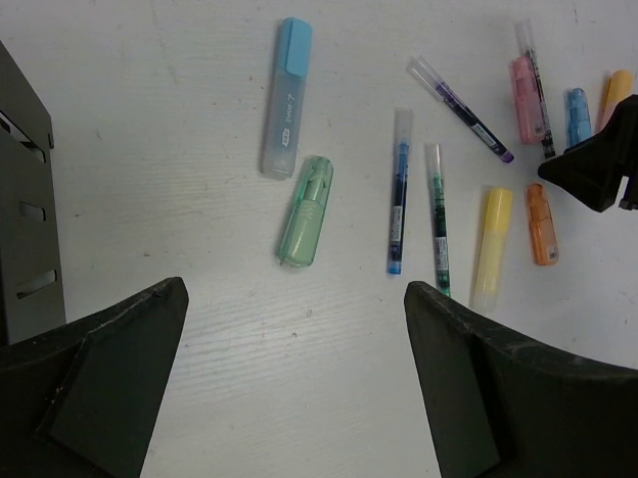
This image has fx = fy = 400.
**The black organizer at (19, 221) — depth in centimetres? Answer in JSON.**
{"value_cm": 14.9}

**Not the pixel distance, the real one: how far is pixel (551, 281) from the black organizer at (19, 221) in centimetres? Answer in JSON.**
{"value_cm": 46.8}

**Find the depth of pixel (284, 75). I need it in centimetres. Answer in JSON.**
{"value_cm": 29.1}

**Need the farther of pixel (77, 239) and pixel (335, 91) from the camera. Answer in JSON.**
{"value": "pixel (335, 91)"}

**I need the actual distance from pixel (146, 356) to pixel (374, 162), not the on-screen one. I need it in centimetres. Answer in JSON.**
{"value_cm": 26.3}

**What's the camera depth reading for pixel (146, 356) in centimetres? Answer in JSON.**
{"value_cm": 11.5}

